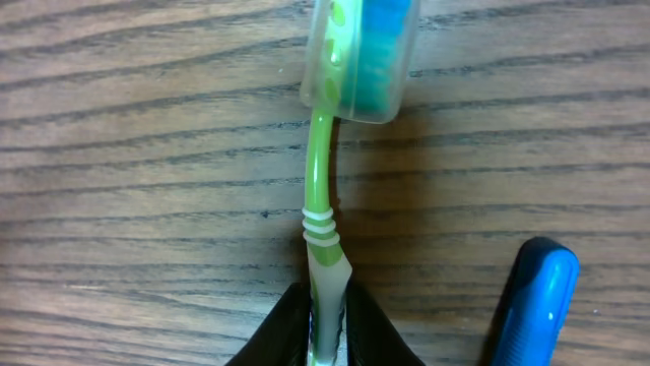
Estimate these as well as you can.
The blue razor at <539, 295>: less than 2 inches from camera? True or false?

False.

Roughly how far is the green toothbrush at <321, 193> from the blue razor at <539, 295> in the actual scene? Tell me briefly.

Looks like 2.4 inches.

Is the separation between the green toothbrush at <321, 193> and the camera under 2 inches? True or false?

False.

